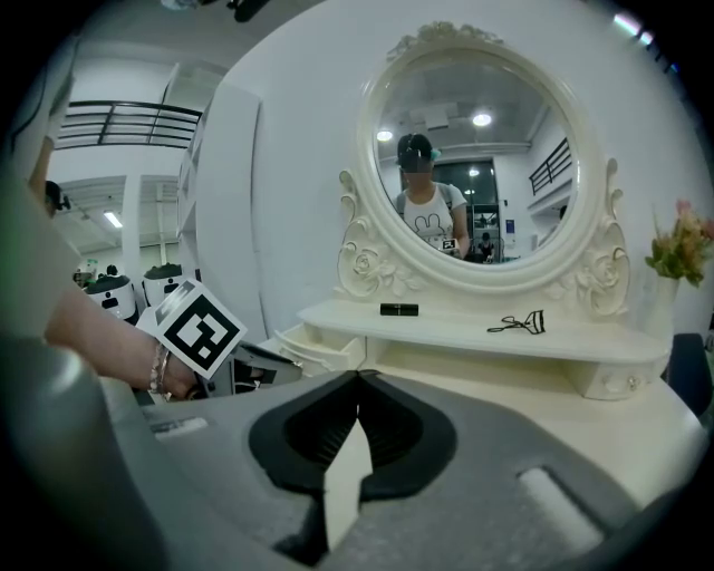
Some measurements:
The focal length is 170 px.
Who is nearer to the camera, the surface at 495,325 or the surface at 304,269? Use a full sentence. When the surface at 495,325 and the surface at 304,269 are compared by distance to the camera, the closer is the surface at 495,325.
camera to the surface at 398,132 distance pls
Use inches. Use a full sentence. The surface at 398,132 sits 12.2 in from the camera.
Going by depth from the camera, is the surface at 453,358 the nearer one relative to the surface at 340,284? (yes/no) yes
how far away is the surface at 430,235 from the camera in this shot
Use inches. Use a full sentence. From the viewpoint of this photo, the surface at 430,235 is 12.4 in away.
